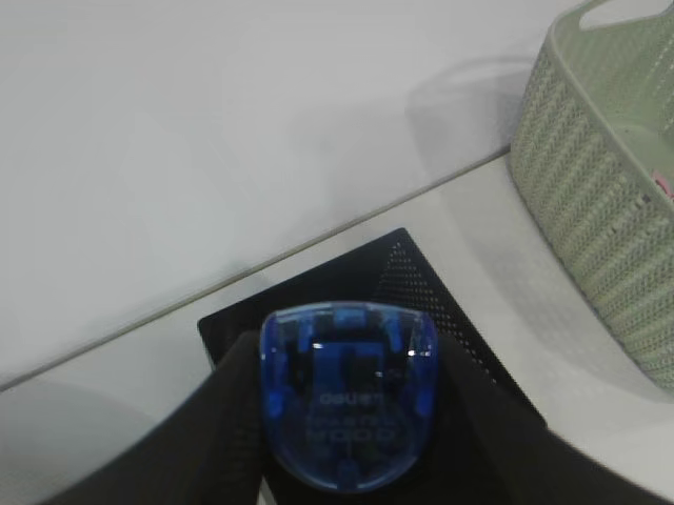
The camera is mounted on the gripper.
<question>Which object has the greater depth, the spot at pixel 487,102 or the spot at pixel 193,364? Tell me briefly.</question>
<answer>The spot at pixel 487,102, it's more distant.</answer>
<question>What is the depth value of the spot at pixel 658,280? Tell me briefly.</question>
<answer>Close to 21.9 cm.</answer>
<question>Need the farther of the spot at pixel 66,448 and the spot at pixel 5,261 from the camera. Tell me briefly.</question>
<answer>The spot at pixel 5,261 lies farther out.</answer>
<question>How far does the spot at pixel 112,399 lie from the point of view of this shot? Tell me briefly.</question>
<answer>About 22.8 cm from the camera.</answer>
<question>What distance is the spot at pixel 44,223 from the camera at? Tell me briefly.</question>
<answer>26.8 cm from the camera.</answer>
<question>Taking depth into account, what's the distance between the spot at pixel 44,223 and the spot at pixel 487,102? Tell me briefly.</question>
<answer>Roughly 27.7 cm in a straight line.</answer>
